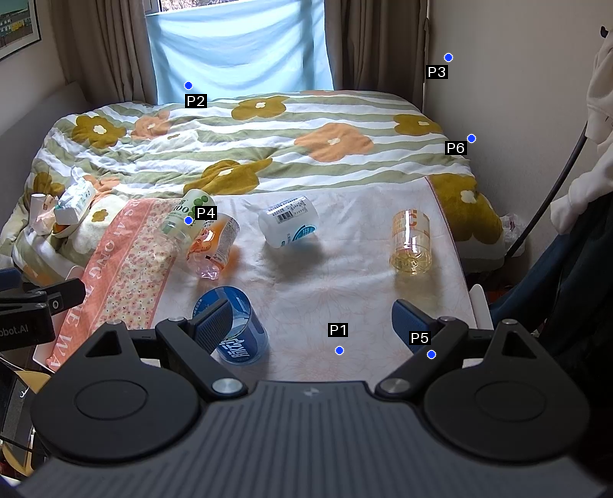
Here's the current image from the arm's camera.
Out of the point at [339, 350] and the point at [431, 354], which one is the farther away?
point at [339, 350]

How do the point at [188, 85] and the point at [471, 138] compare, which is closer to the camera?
point at [471, 138]

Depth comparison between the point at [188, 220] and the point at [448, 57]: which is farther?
point at [448, 57]

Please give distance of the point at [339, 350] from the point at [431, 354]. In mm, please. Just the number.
276

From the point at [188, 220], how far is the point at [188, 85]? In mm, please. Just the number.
1568

